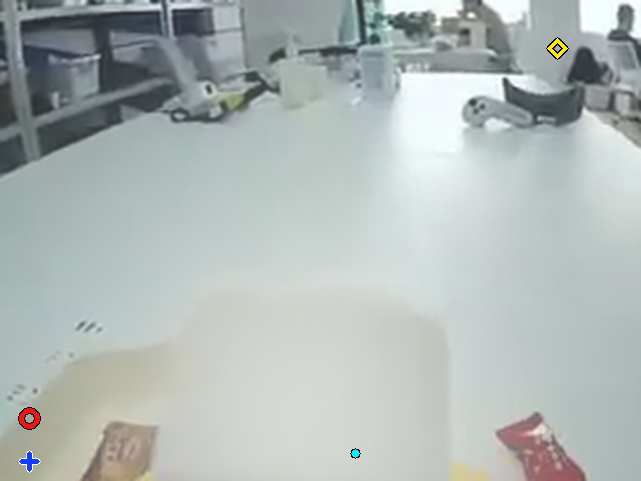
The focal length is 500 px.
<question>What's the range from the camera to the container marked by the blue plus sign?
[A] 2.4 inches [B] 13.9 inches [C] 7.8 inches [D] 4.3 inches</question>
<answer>[C] 7.8 inches</answer>
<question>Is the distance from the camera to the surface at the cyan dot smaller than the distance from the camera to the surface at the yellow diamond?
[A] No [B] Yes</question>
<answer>[B] Yes</answer>
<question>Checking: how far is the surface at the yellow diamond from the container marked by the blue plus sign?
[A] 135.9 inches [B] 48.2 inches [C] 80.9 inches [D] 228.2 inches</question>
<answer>[D] 228.2 inches</answer>
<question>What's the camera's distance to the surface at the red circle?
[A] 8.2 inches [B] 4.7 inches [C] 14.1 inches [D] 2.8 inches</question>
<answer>[A] 8.2 inches</answer>
